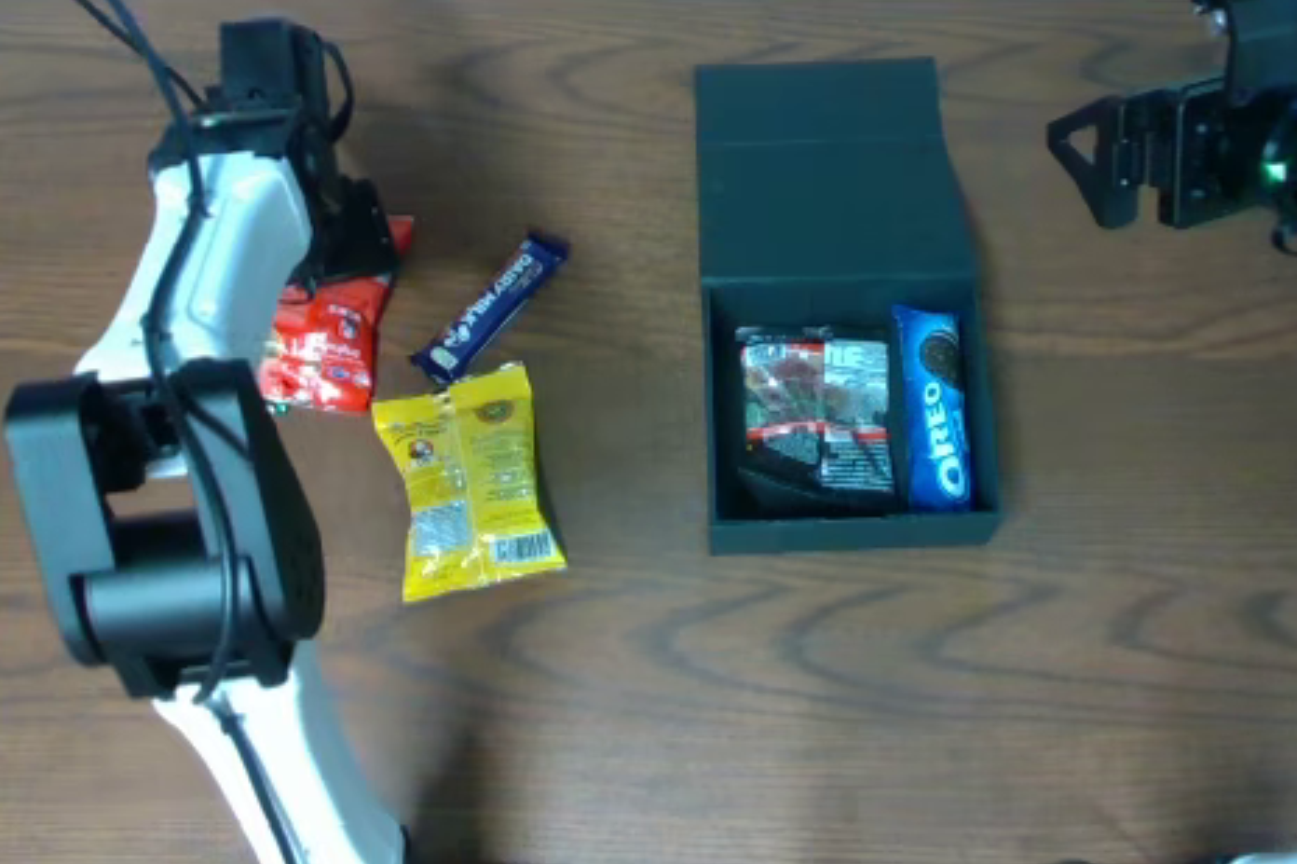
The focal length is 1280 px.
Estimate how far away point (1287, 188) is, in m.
0.587
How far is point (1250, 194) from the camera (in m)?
0.611
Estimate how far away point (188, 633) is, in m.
0.518
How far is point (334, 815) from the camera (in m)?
0.622
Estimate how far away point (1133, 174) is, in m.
0.628
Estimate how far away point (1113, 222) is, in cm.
64.2
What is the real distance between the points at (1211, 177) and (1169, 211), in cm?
2.6
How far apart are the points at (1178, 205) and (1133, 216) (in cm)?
2.9
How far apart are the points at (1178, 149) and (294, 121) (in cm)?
44.8
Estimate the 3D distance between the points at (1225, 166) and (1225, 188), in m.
0.013
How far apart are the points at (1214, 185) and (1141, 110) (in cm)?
5.3
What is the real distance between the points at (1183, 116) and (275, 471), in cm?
43.9
